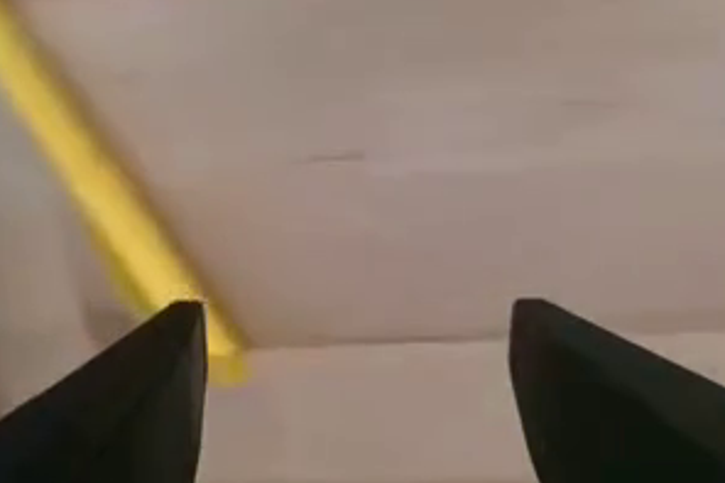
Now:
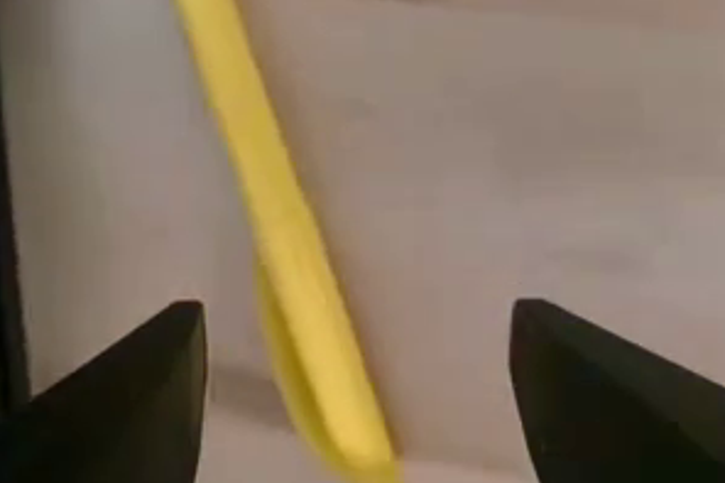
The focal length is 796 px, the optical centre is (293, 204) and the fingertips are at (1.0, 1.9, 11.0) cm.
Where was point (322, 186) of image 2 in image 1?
[126, 149]
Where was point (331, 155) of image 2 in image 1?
[125, 121]
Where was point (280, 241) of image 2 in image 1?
[102, 205]
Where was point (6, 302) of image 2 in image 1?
out of view
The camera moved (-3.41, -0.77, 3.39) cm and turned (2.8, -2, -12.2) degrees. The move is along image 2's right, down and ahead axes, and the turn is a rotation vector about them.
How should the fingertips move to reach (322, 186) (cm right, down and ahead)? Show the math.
Match in image 1: (126, 149)
Lens distortion: small
Without the rotation = (126, 149) rotated by (-2.8, 2, 12.2) degrees = (166, 157)
Shift in x = 166 - 322 = -156 px
Pixels from centre = 166 - 293 = -127 px
Depth = (focal length * move right - pixels from centre * move ahead) / shift = (796 * (-3.41) - (-127) * 3.39) / (-156) = (-2714.36 - (-430.53)) / (-156) = -2283.83 / (-156) = 14.6 cm
Right of the camera = (x - centre x) * depth / focal length = (322 - 293) * 14.6 / 796 = 0.5 cm
Down from the camera = (y - centre y) * depth / focal length = (186 - 204) * 14.6 / 796 = -0.3 cm
Offset = (right, down, depth) - fingertips = (0.5, -0.3, 14.6) - (1.0, 1.9, 11.0) = (-0.5, -2.2, 3.6) cm
Would closing now pinch that exact spot? no
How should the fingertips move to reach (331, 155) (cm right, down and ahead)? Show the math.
Match in image 1: (125, 121)
Lens distortion: small
Without the rotation = (125, 121) rotated by (-2.8, 2, 12.2) degrees = (171, 130)
Shift in x = 171 - 331 = -160 px
Pixels from centre = 171 - 293 = -122 px
Depth = (focal length * move right - pixels from centre * move ahead) / shift = (796 * (-3.41) - (-122) * 3.39) / (-160) = (-2714.36 - (-413.58)) / (-160) = -2300.78 / (-160) = 14.4 cm
Right of the camera = (x - centre x) * depth / focal length = (331 - 293) * 14.4 / 796 = 0.7 cm
Down from the camera = (y - centre y) * depth / focal length = (155 - 204) * 14.4 / 796 = -0.9 cm
Offset = (right, down, depth) - fingertips = (0.7, -0.9, 14.4) - (1.0, 1.9, 11.0) = (-0.3, -2.8, 3.4) cm
Would closing now pinch that exact spot? no
